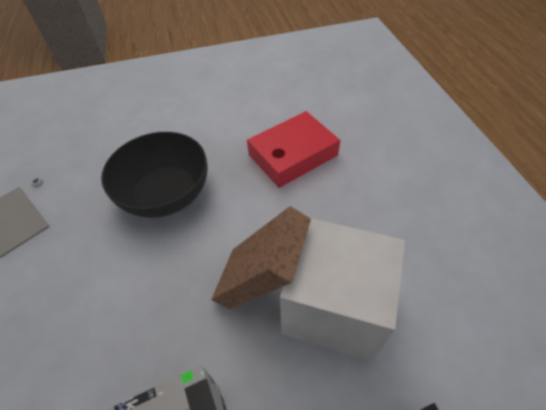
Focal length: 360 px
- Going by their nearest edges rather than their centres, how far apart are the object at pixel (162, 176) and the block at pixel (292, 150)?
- 2.6 inches
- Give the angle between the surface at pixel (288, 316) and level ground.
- 90 degrees
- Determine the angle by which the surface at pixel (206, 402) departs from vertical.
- 90 degrees
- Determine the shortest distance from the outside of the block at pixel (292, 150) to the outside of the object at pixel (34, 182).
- 11.5 inches
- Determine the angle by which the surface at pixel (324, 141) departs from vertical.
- 90 degrees
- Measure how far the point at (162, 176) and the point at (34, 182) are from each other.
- 7.2 inches
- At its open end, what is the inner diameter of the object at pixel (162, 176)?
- 4.9 inches
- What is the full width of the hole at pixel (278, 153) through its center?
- 0.7 inches
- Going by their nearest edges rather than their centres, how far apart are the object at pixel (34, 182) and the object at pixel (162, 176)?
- 4.7 inches
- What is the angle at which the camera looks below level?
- 53 degrees
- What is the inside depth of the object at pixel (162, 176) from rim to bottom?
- 1.7 inches
